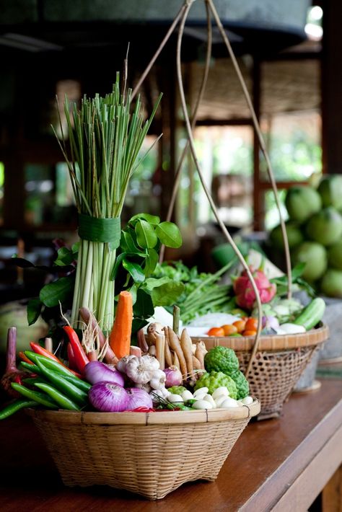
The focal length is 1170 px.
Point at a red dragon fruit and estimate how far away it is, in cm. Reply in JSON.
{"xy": [249, 291], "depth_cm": 256.3}
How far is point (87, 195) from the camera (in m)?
1.989
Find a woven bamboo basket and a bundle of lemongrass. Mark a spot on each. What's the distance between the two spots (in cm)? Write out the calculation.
Woven bamboo basket: at (142, 446), depth: about 178.0 cm
Bundle of lemongrass: at (102, 190), depth: about 197.5 cm
Difference across the image: about 40.8 cm
Depth difference = 197.5 - 178.0 = 19.5 cm
Total distance = sqrt(difference across the image^2 + depth difference^2) = sqrt(40.8^2 + 19.5^2) = 45.2 cm
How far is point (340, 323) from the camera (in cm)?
293.4
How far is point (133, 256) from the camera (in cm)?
205.4
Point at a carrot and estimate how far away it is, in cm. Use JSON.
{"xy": [122, 326], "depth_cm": 195.6}
